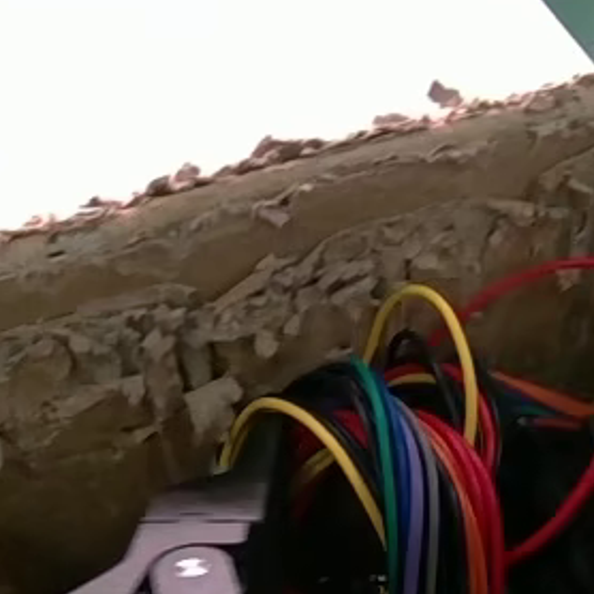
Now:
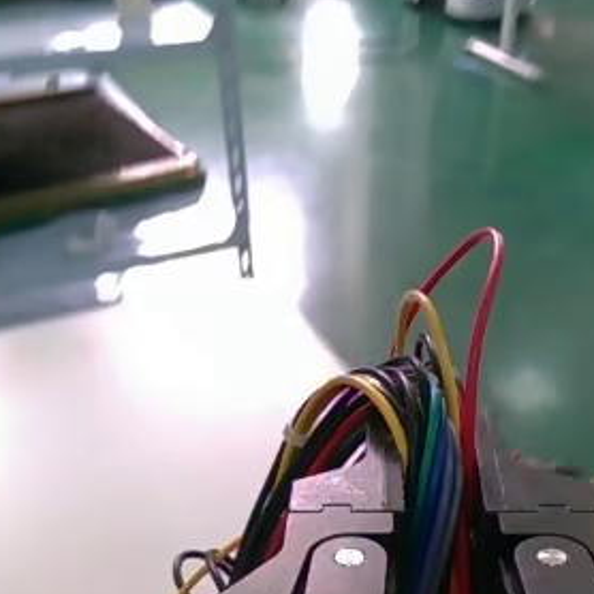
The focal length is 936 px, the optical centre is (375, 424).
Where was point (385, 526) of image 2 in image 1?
on the gripper
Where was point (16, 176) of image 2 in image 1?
out of view
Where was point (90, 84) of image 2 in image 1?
out of view
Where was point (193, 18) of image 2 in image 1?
out of view
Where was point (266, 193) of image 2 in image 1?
out of view
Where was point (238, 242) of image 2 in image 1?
out of view
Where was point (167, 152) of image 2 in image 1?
out of view
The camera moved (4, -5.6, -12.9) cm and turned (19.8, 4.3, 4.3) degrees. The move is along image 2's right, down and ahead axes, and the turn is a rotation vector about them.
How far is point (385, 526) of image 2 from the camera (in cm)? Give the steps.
In image 1: it moves with the camera, so can't triangulate
Estimated depth ≈ 12.0 cm
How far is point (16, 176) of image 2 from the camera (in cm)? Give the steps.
In image 1: out of view, so can't triangulate
Estimated depth ≈ 159.0 cm
